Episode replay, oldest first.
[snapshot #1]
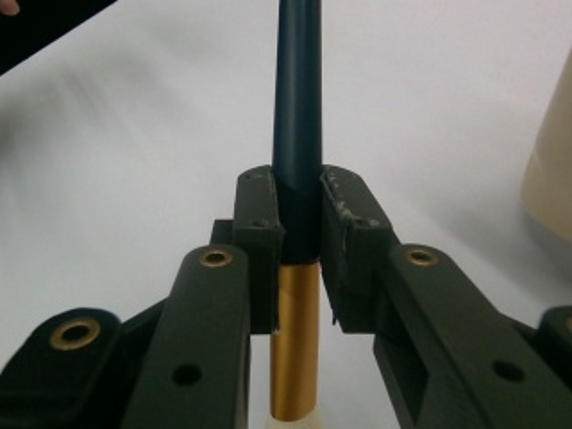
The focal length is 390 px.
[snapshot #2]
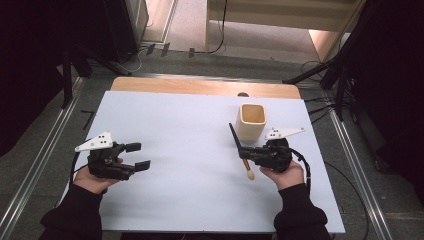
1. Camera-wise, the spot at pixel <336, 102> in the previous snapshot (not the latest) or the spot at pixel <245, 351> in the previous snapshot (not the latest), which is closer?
spot at pixel <245, 351> in the previous snapshot (not the latest)
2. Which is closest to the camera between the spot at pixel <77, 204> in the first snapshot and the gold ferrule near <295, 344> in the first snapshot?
gold ferrule near <295, 344> in the first snapshot
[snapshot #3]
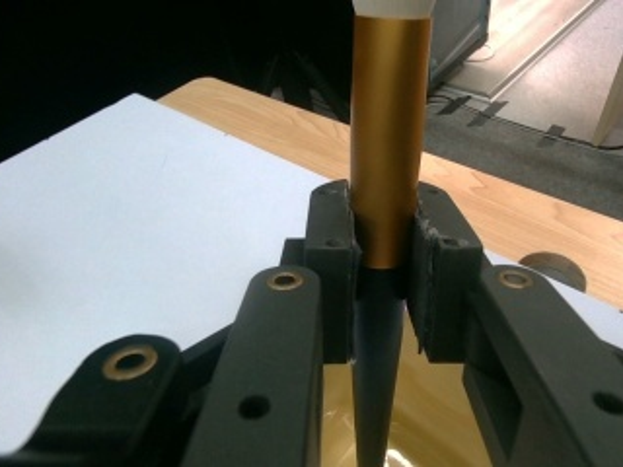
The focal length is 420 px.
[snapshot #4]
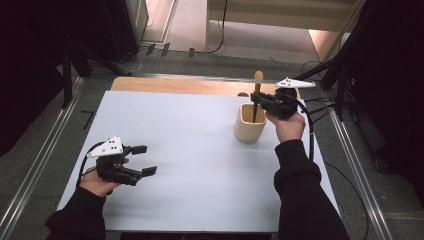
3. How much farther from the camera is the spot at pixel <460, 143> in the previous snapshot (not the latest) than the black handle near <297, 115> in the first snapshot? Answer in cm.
139.9
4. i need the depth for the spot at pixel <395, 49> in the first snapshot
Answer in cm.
29.5
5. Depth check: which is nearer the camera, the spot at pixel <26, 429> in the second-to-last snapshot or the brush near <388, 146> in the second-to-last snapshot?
brush near <388, 146> in the second-to-last snapshot
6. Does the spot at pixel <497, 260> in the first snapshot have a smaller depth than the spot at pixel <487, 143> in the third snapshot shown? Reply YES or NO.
YES
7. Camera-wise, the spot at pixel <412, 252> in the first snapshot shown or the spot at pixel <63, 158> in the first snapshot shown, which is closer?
spot at pixel <412, 252> in the first snapshot shown
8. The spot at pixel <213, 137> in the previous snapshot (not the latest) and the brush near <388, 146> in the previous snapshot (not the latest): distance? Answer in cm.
42.0
